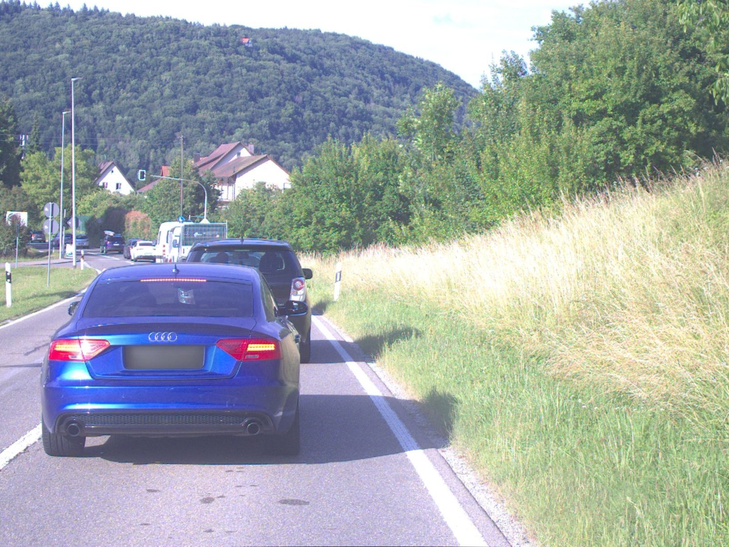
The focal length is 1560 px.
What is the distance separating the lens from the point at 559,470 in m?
9.83

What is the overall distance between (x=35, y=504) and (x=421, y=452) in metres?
3.47

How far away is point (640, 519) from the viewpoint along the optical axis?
8.11 metres

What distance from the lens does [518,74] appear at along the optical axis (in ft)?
149

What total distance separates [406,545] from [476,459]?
3.20m

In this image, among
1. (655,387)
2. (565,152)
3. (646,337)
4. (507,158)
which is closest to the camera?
(655,387)

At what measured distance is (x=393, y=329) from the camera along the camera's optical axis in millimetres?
25404

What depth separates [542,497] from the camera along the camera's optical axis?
29.5 ft

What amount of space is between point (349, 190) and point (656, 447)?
221ft

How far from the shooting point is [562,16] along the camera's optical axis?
2019 inches

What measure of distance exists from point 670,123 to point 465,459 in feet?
116

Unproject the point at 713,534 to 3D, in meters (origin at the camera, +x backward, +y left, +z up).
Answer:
(-7.38, -1.65, -1.22)

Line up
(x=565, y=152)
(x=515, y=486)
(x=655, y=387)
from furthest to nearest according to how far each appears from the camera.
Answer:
(x=565, y=152), (x=655, y=387), (x=515, y=486)

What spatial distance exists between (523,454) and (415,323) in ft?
49.9

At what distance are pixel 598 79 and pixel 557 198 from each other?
839 centimetres

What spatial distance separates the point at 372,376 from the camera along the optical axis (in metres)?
18.4

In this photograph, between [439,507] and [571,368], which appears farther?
[571,368]

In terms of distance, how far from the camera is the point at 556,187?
38.3m

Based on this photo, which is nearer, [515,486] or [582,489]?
[582,489]

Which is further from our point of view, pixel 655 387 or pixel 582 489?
pixel 655 387

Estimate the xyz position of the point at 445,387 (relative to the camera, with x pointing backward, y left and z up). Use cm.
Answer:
(-1532, -80, -111)

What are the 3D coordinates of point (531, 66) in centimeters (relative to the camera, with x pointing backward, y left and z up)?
(-5327, -571, 700)

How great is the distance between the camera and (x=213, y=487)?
9.93 metres
